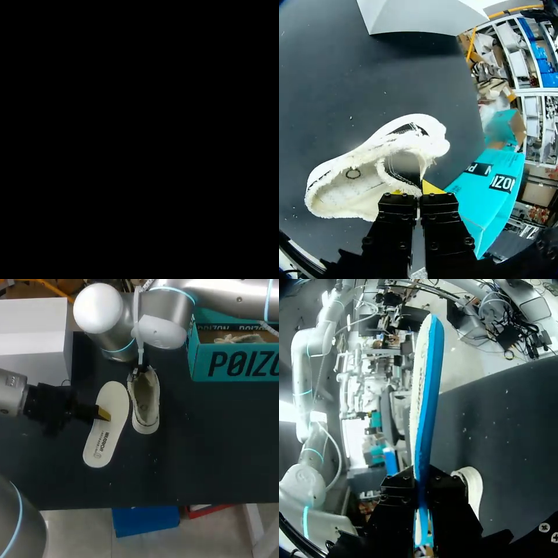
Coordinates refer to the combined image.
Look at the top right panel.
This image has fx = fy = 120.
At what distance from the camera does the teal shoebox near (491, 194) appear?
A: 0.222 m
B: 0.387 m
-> A
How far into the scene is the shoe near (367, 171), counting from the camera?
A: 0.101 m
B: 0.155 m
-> B
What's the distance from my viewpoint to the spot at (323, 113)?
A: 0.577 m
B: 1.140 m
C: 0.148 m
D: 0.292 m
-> C
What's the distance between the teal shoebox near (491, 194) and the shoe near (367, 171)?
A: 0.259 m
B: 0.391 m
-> A
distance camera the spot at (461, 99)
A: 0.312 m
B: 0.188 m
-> A
